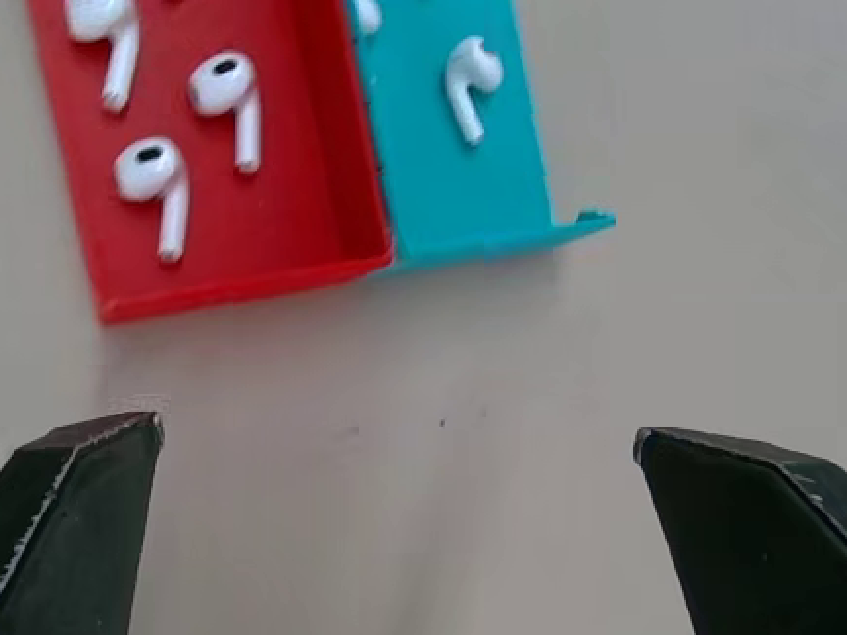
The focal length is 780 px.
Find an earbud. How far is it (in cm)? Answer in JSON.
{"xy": [99, 8], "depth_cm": 19.0}
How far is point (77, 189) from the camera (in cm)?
19.8
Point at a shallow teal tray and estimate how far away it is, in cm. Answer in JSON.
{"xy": [469, 191], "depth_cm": 23.6}
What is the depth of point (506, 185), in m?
0.240
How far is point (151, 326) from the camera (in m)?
0.206
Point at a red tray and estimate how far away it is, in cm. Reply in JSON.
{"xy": [304, 224], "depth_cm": 21.7}
